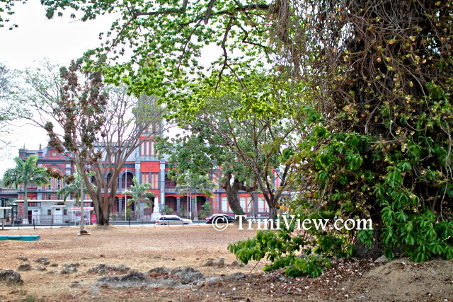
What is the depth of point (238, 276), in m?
6.051
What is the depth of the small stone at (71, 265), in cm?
886.7
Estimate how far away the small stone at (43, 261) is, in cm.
993.8
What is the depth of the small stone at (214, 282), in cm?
564.1
